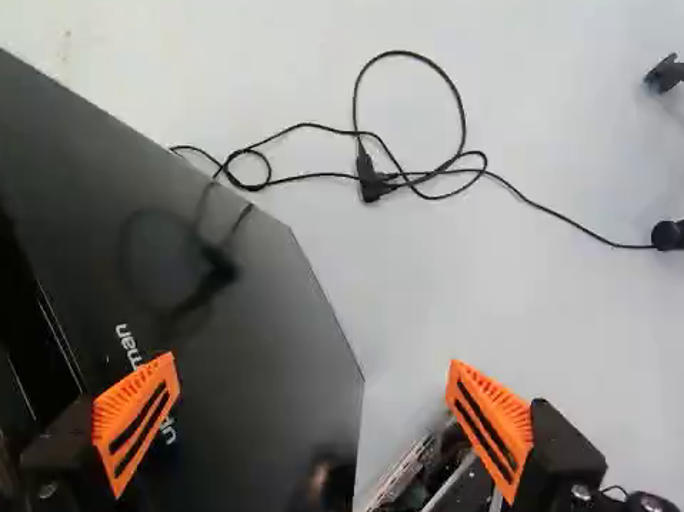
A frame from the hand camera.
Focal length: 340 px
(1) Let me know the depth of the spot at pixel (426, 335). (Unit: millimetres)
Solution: ~893 mm
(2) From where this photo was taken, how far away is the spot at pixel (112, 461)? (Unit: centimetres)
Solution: ~10.7 cm
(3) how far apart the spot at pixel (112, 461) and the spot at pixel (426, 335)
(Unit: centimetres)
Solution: ~85.3 cm
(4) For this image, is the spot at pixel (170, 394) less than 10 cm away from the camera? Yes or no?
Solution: no
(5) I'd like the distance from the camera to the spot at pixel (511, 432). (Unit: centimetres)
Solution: ~12.4 cm
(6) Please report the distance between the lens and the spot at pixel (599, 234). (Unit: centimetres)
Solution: ~88.6 cm
